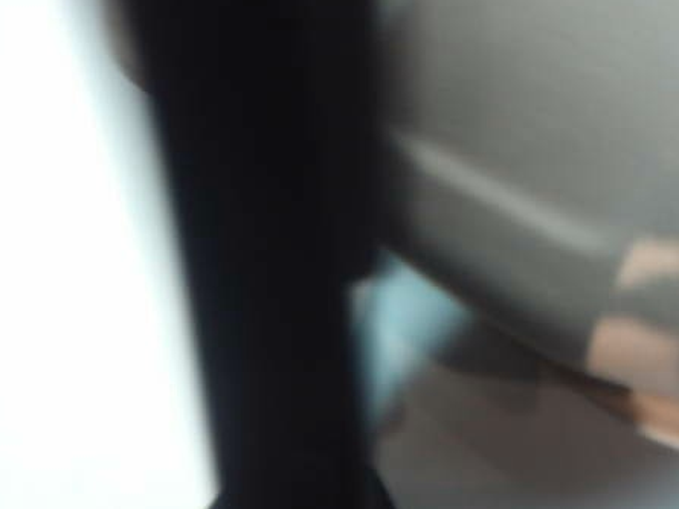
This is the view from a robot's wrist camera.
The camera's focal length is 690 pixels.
Query: Depth to pixel 107,305, please. Give it in millimetres.
Result: 244 mm
Query: In this picture, how far from the camera is pixel 414,438, in millimetres?
Result: 159 mm
Query: in the picture how much farther away pixel 66,459 is than pixel 444,415
Give it in millimetres.
Result: 105 mm
Query: Is pixel 174,227 at less than 400 mm from the camera?
Result: yes
Query: What's the distance from my viewpoint to pixel 533,479, in millimetres?
Result: 143 mm
Query: Say the depth of pixel 125,299. Give it in millimetres.
Result: 237 mm
Query: Distance of pixel 174,227 relative to pixel 107,305, in millimetres?
Result: 45 mm
